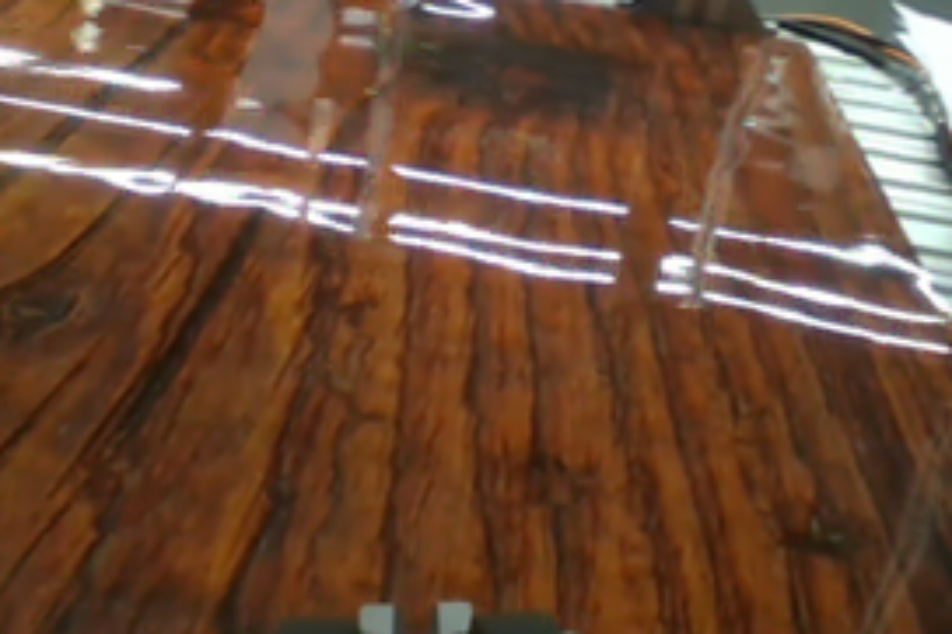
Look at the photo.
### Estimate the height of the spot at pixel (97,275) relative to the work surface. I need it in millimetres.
Its height is 0mm.

